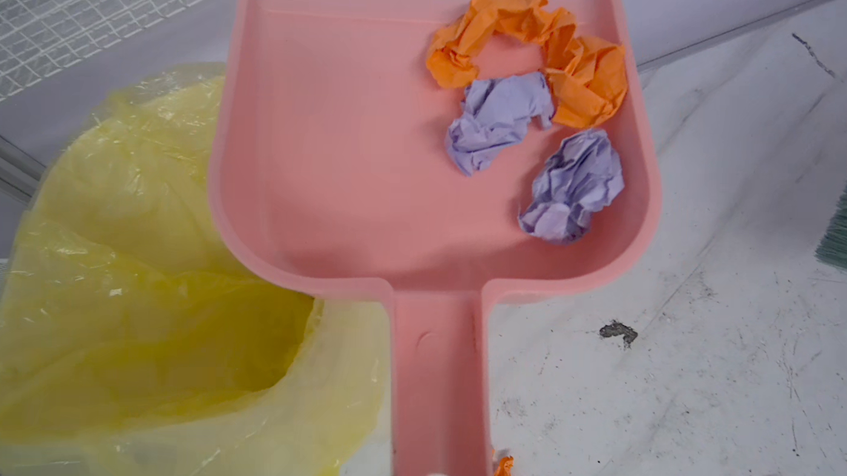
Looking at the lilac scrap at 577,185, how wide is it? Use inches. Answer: Roughly 1 in.
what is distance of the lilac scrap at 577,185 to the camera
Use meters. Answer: Roughly 0.13 m.
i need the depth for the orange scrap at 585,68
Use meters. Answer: Roughly 0.14 m.
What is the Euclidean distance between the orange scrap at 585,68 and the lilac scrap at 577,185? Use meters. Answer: Roughly 0.04 m.
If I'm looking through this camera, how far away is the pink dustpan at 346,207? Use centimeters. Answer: Roughly 15 cm.
